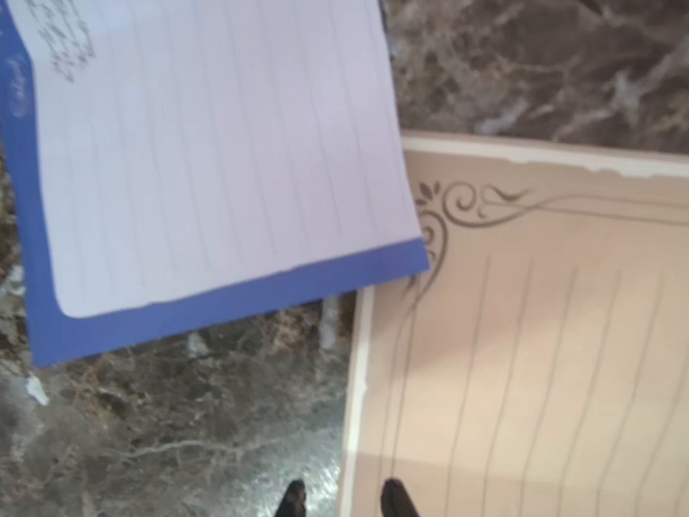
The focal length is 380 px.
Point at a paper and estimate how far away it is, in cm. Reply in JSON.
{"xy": [221, 171], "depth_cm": 11.6}
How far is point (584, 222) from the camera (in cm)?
10.9
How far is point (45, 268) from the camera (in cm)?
12.7
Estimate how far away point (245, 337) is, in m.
0.130
